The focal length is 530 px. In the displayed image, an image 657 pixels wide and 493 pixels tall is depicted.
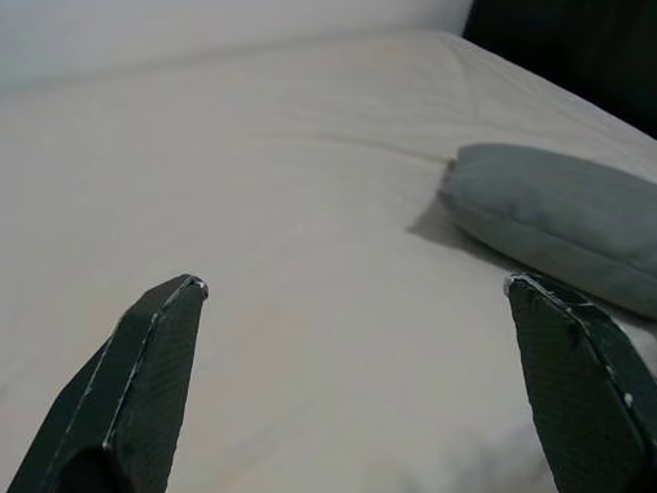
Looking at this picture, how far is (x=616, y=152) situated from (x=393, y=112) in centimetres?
39.6

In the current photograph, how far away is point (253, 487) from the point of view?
37.3 centimetres

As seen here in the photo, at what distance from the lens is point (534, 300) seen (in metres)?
0.100

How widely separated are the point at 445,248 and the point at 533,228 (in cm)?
10.1

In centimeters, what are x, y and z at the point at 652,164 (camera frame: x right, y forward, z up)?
(55.4, 90.6, 14.1)

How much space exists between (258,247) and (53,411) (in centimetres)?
49.5

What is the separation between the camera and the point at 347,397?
0.445m

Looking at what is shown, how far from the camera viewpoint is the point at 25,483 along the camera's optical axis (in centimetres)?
6.2

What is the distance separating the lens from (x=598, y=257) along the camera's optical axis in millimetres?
586

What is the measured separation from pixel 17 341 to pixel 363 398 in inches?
11.51

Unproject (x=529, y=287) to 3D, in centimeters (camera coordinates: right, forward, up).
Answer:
(3.9, 10.3, -0.8)

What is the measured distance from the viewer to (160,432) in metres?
0.084

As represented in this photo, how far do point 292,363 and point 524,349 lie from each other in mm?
367

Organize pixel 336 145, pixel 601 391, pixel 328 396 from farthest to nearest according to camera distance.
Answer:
pixel 336 145, pixel 328 396, pixel 601 391

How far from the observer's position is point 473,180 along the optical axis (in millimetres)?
599

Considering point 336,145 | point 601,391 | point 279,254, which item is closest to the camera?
point 601,391

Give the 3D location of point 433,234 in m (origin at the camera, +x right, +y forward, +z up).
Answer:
(0.128, 0.650, 0.015)

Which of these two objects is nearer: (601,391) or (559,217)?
(601,391)

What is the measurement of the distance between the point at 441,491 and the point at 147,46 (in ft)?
2.687

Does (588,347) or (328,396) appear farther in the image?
(328,396)

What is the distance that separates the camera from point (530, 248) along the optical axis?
2.011 feet

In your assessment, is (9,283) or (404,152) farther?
(404,152)

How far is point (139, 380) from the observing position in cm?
7.6
